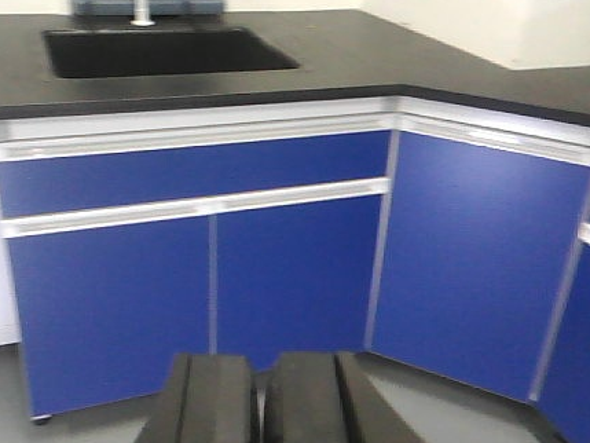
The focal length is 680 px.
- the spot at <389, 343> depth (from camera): 164 centimetres
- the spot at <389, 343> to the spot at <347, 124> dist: 57 centimetres
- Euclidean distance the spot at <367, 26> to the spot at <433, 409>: 100 centimetres
